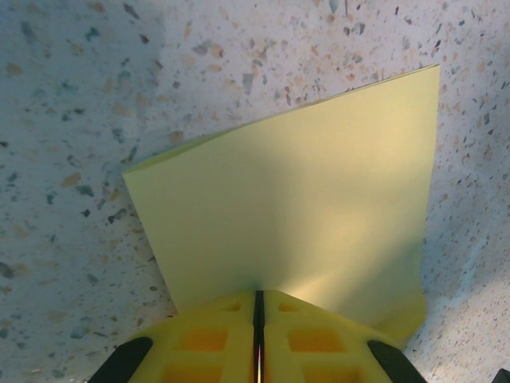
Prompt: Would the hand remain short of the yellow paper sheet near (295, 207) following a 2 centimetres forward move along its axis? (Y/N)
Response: N

